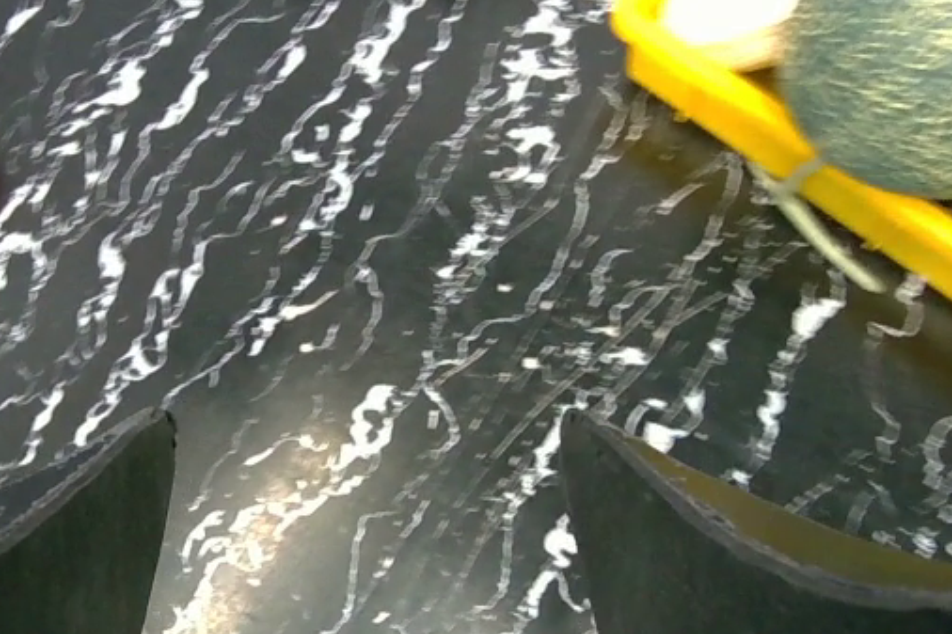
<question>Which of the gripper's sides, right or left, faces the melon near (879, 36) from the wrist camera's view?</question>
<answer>Right</answer>
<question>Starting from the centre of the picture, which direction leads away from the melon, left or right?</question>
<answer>Left</answer>
